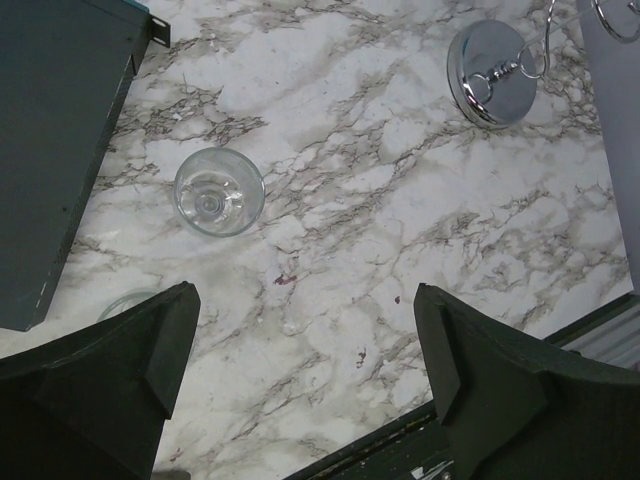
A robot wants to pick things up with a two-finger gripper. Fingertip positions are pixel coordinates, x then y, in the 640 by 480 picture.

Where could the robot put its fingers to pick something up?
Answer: [[172, 172], [240, 236]]

